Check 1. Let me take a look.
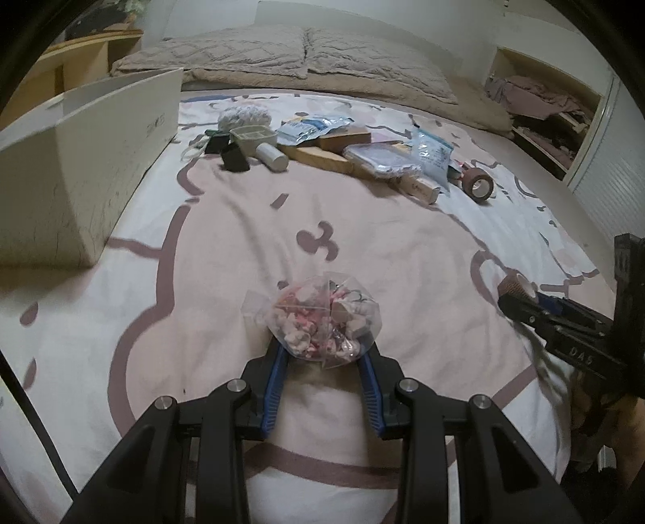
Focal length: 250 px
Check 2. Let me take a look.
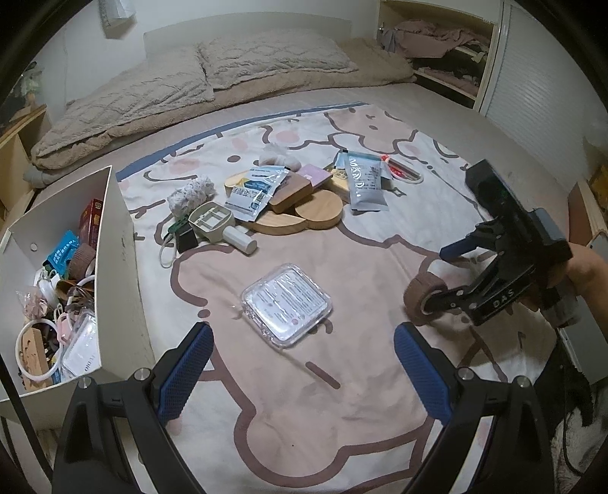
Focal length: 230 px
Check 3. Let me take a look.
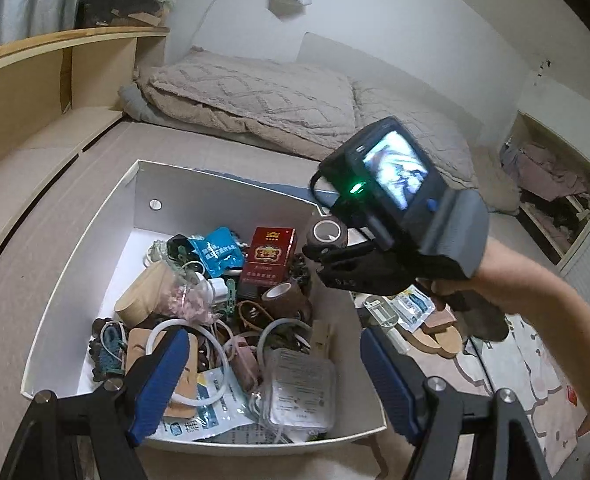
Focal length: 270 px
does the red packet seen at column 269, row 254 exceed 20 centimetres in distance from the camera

yes

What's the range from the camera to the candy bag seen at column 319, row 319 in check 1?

10.7 centimetres

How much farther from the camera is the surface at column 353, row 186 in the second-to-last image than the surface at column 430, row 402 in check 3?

25.2 centimetres

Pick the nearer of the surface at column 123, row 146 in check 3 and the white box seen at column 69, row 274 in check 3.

the white box seen at column 69, row 274 in check 3

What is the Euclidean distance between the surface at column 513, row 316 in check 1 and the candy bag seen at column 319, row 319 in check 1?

16.4 centimetres

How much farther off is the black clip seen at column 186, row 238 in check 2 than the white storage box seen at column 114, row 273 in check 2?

10.3 centimetres

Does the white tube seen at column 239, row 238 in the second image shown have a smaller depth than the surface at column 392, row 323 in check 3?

yes

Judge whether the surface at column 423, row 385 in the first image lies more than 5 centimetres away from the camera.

yes

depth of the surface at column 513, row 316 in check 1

15.4 centimetres

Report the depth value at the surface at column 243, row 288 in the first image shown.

13.9 centimetres

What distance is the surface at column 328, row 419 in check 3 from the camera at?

20.7 centimetres

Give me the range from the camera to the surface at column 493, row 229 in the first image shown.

24.5 centimetres

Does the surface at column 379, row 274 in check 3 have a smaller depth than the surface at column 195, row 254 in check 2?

yes

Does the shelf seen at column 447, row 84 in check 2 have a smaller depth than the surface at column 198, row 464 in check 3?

no

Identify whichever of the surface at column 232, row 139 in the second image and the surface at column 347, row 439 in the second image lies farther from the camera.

the surface at column 232, row 139 in the second image

